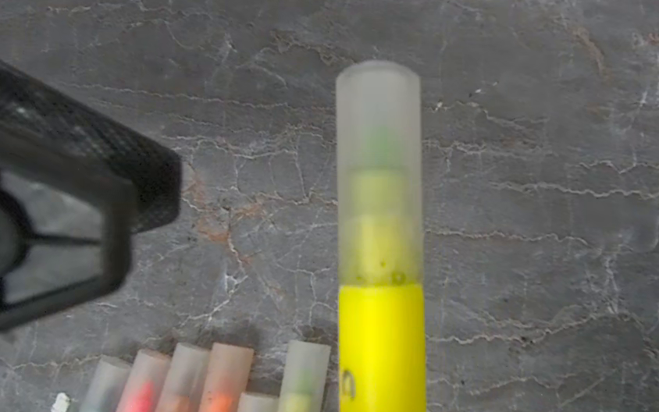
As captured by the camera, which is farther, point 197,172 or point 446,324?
point 197,172

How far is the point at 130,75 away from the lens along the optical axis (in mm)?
267

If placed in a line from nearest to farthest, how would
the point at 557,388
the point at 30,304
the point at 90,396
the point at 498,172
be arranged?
the point at 30,304
the point at 557,388
the point at 498,172
the point at 90,396

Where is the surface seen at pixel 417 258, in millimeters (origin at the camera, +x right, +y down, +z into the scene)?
(16, 9, 90)

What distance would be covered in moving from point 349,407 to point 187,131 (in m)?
0.183

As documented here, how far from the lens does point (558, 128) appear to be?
188mm

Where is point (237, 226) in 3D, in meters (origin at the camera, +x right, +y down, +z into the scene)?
(-0.036, 0.008, 0.224)

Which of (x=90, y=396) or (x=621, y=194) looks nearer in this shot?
(x=621, y=194)

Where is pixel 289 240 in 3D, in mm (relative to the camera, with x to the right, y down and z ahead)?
(-14, 13, 214)

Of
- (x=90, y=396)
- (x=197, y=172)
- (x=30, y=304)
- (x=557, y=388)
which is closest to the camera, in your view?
(x=30, y=304)

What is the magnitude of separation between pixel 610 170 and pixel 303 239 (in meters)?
0.116

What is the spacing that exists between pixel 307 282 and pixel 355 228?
12.0 cm

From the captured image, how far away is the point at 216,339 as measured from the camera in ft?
0.698

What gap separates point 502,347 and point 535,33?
0.371 ft

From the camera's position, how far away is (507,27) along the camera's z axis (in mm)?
206

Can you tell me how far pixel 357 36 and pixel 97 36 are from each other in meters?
0.138

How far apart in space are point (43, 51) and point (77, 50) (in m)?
0.022

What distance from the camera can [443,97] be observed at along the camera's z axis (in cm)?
20.7

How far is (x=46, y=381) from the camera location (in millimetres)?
235

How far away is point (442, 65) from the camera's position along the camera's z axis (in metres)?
0.211

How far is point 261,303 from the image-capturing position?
0.210 meters

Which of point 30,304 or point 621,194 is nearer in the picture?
point 30,304

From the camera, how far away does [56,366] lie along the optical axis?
0.236m
